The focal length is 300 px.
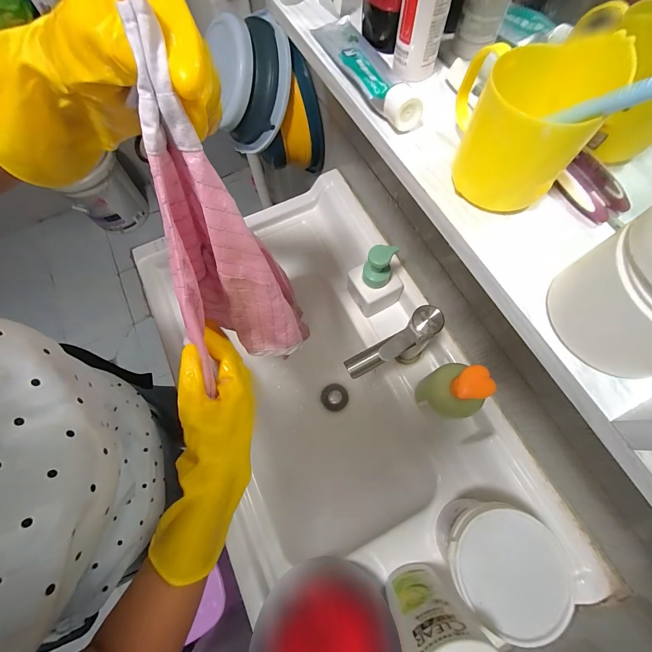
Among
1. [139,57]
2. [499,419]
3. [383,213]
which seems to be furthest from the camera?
[383,213]

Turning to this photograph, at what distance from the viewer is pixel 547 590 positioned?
316mm

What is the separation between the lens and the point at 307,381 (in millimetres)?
687

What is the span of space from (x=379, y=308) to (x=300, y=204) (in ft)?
0.96

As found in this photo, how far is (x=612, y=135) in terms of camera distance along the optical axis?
0.21 m

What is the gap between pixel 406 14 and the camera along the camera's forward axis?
0.787 feet

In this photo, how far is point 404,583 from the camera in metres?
0.39

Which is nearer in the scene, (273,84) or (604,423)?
(604,423)

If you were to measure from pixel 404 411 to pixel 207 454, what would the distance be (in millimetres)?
412

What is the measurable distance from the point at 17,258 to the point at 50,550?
204.6cm

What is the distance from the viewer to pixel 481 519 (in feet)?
1.15

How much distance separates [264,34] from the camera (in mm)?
562

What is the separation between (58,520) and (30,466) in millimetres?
40

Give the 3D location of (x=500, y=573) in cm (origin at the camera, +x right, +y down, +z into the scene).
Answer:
(19.8, 28.1, 33.1)

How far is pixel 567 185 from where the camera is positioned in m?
0.21

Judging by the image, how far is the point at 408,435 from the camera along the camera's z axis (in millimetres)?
563

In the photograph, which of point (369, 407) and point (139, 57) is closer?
point (139, 57)

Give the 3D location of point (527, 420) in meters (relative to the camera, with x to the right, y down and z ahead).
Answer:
(0.282, 0.133, 0.413)

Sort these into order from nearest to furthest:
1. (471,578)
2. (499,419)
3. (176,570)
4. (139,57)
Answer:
(139,57)
(176,570)
(471,578)
(499,419)

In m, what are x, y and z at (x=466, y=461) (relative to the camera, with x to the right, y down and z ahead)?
(0.228, 0.220, 0.479)

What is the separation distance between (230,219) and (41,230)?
2038 mm

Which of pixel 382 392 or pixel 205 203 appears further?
pixel 382 392

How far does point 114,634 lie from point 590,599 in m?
0.54
